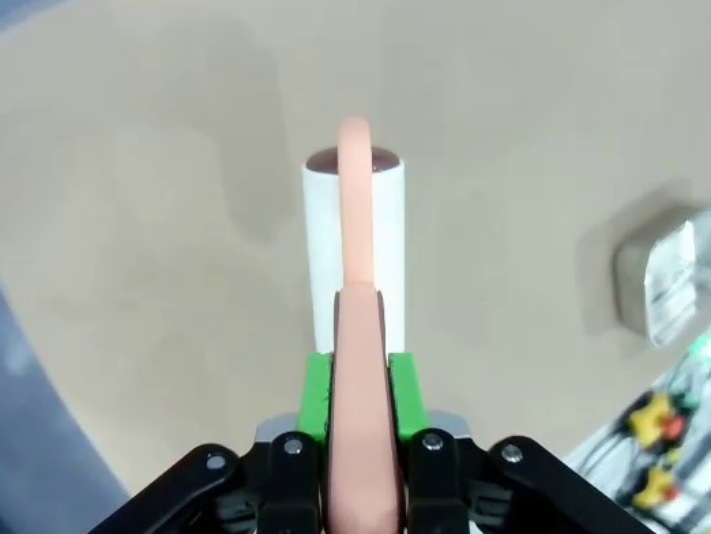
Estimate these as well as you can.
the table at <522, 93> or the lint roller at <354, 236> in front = the lint roller
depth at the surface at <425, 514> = 89 millimeters
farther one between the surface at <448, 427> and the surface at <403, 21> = the surface at <403, 21>
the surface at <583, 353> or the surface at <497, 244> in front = the surface at <497, 244>
